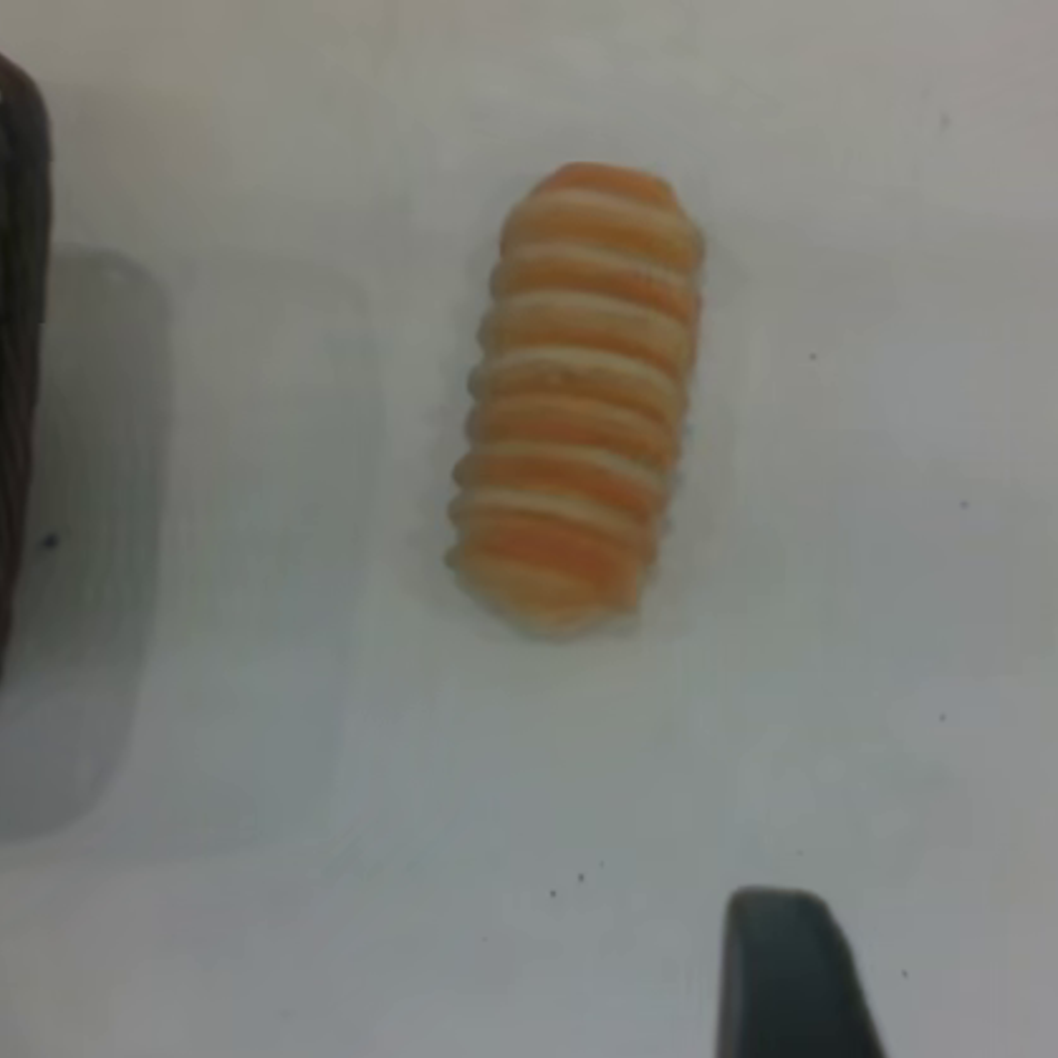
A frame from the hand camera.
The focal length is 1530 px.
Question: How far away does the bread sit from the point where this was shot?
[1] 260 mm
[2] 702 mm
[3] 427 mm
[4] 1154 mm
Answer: [3] 427 mm

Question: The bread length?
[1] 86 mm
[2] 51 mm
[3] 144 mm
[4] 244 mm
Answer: [3] 144 mm

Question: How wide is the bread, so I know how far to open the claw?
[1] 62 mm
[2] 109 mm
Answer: [1] 62 mm

